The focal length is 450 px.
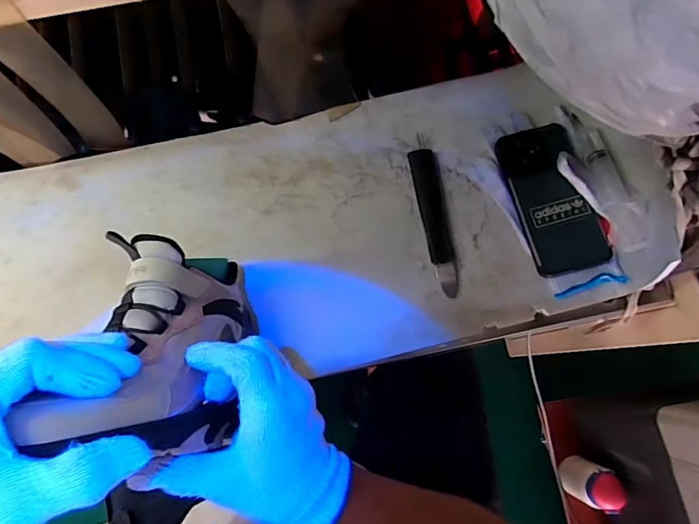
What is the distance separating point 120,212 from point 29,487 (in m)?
0.34

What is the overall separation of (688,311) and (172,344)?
514mm

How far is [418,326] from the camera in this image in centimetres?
47.3

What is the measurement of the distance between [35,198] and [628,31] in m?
0.59

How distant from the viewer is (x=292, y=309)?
494mm

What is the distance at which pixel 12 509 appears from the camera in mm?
229

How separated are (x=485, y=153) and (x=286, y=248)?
25.3 cm

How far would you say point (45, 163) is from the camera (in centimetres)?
53.6

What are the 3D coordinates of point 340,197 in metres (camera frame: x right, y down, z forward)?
(-0.009, -0.074, 0.512)

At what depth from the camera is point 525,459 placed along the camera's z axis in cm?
108.6

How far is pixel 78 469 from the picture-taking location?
9.57 inches

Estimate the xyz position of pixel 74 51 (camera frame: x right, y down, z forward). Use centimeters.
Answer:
(-36.8, -28.2, 61.9)

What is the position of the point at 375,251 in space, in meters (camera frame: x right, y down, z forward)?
(0.029, -0.012, 0.501)

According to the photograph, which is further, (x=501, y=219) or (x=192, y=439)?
(x=501, y=219)

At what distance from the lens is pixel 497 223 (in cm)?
50.2

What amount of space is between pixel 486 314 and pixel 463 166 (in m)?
0.17

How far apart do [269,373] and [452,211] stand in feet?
0.92

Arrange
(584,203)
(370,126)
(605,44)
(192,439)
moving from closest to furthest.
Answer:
1. (605,44)
2. (192,439)
3. (584,203)
4. (370,126)

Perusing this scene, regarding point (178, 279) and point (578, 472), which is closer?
point (178, 279)

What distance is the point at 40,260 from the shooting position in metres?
0.52

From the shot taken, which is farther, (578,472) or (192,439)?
(578,472)

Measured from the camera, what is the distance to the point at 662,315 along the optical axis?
0.52 m

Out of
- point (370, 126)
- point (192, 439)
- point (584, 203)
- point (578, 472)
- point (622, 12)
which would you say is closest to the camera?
point (622, 12)
